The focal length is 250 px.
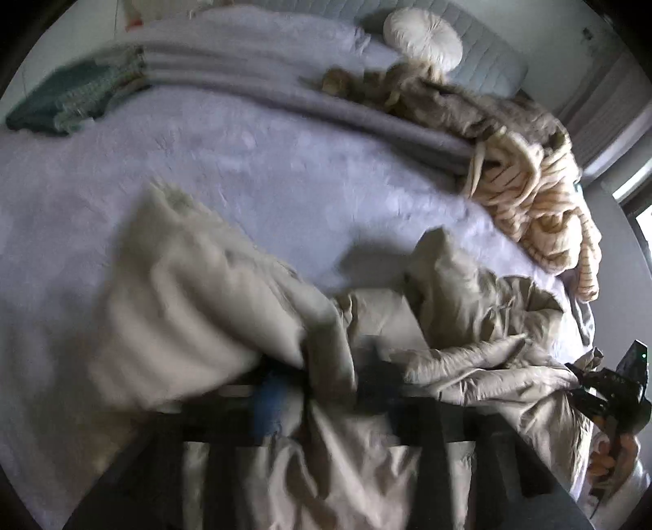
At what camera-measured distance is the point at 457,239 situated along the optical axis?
1.025 feet

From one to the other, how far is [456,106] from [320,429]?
1.294 feet

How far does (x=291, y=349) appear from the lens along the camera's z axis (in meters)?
0.092

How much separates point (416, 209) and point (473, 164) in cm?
13.9

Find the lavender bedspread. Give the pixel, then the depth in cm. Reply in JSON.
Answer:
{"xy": [244, 162], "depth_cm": 23.5}

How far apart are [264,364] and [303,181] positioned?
20.7 cm

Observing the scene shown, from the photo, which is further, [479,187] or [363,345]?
[479,187]

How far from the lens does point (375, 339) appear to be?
5.90 inches

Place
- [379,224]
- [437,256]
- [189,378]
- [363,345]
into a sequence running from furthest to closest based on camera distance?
1. [379,224]
2. [437,256]
3. [363,345]
4. [189,378]

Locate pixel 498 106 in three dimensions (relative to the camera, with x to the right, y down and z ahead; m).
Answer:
(0.283, -0.278, 0.267)

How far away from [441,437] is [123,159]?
0.328m

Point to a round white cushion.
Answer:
[423,39]

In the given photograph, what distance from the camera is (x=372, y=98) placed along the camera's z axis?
31.8 centimetres

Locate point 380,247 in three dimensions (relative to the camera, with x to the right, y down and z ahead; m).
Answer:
(0.056, -0.029, 0.249)

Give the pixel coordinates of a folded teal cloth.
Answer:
(69,101)

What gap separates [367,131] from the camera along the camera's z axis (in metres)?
0.347

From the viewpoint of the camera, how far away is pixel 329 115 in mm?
326

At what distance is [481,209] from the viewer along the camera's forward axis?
0.395m

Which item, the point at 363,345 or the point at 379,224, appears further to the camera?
the point at 379,224

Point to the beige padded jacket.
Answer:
(196, 309)

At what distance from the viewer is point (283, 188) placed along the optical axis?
238 millimetres
